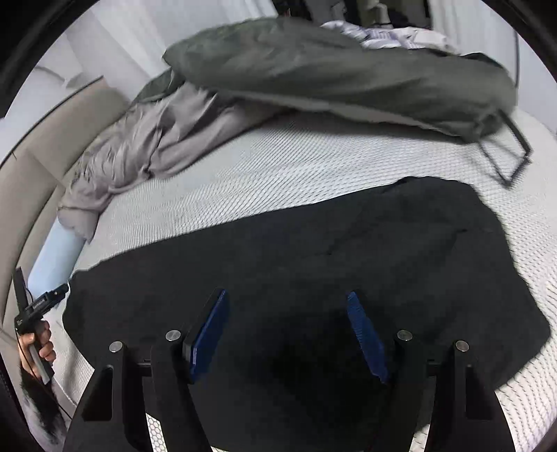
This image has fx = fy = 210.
(1) I need to know if the point at (x=397, y=337) is closer than 6.7 inches to the camera. True or false?
Solution: True
(2) Depth check: which is nearer the camera, the point at (x=160, y=98) or the point at (x=353, y=153)?
Solution: The point at (x=353, y=153)
(3) What distance separates the point at (x=265, y=93) from the camera? No need to be exact. Spell it out.
Solution: Fourteen inches
(4) Please report the distance between the lens and the point at (x=192, y=146). No need to be exact. Spell it out.
Solution: Twenty inches
(5) How far off is the point at (x=353, y=118) from whoever took this picture? No need to be exact. Spell it out.
Solution: Fourteen inches
(6) What depth would a depth sensor at the camera report for the point at (x=227, y=268)? No need to be exact. Spell it out.
Solution: Ten inches
